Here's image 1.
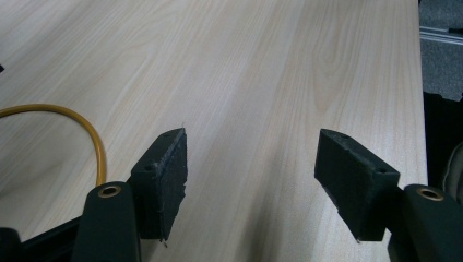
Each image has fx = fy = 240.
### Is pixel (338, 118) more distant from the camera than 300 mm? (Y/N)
N

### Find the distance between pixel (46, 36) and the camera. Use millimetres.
244 mm

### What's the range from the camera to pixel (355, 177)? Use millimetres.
78 mm

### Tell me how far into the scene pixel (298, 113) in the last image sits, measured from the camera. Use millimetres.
176 mm

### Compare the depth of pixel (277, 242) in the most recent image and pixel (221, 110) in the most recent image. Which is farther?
Pixel (221, 110) in the most recent image

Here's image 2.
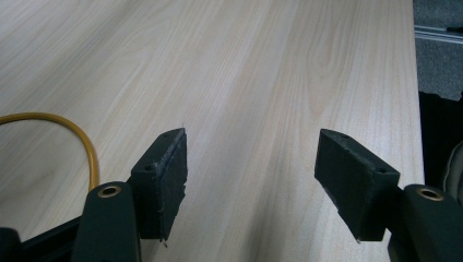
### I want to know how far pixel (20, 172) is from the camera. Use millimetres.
168 mm

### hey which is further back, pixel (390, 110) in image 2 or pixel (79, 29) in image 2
Pixel (79, 29) in image 2

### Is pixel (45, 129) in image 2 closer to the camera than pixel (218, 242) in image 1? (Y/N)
N

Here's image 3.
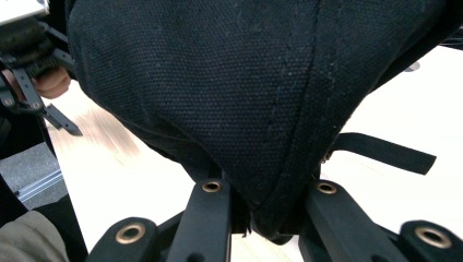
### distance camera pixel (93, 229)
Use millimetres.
281 mm

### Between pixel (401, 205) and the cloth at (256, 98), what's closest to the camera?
The cloth at (256, 98)

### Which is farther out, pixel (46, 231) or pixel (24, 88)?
Pixel (46, 231)

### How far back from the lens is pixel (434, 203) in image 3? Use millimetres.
234 mm

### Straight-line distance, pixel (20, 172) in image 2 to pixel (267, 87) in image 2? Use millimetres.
193 mm

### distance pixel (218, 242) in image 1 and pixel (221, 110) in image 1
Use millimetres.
92 mm

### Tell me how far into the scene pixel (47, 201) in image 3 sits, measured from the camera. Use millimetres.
1127 mm

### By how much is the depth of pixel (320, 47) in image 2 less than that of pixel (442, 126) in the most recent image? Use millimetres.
80 mm

